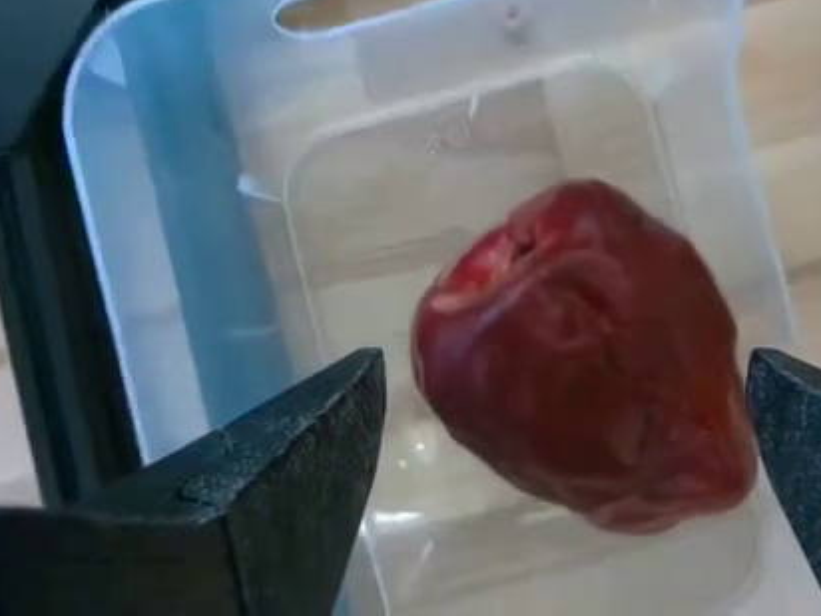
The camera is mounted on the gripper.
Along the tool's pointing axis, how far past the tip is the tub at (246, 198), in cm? Projected onto the approach axis, the distance from the fingertips to the tub at (246, 198) comes to 11cm.
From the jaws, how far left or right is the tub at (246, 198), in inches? Lining my fingers up with the tub at (246, 198) takes a sideways move of 4in to the left.
